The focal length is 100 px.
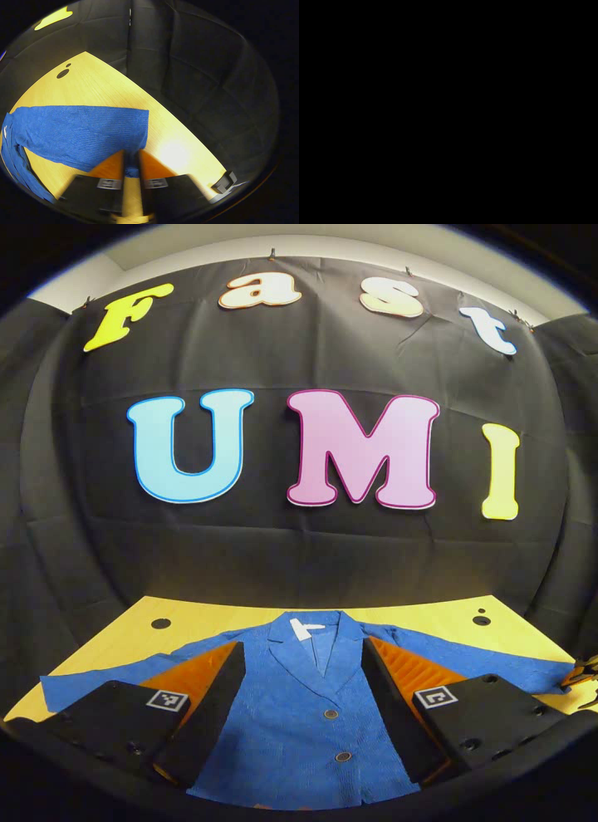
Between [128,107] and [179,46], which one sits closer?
[128,107]

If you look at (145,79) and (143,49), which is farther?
(145,79)

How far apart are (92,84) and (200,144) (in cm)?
27.5

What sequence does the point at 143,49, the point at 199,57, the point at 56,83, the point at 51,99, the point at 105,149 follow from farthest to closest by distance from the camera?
the point at 143,49 → the point at 199,57 → the point at 56,83 → the point at 51,99 → the point at 105,149

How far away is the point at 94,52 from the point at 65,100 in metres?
0.41

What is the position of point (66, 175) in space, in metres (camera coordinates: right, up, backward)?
(-0.133, -0.127, -0.090)

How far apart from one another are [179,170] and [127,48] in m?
0.71

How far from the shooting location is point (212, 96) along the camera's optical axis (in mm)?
451

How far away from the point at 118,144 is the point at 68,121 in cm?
11.6

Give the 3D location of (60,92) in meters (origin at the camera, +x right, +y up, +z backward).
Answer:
(-0.224, 0.060, -0.177)

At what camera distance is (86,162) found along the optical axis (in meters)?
0.12

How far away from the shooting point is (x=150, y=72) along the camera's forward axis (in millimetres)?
614

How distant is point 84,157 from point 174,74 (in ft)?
1.87

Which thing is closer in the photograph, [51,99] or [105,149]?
[105,149]

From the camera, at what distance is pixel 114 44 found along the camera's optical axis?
1.416 ft

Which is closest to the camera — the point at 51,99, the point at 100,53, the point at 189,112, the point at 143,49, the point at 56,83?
the point at 51,99

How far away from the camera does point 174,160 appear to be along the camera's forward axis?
0.15m

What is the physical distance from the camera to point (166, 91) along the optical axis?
0.65 metres

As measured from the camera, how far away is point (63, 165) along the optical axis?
0.325 ft

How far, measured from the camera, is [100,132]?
0.492 ft

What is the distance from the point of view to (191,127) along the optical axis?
2.355 feet

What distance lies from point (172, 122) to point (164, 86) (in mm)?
515

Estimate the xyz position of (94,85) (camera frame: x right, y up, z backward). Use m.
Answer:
(-0.123, 0.071, -0.198)
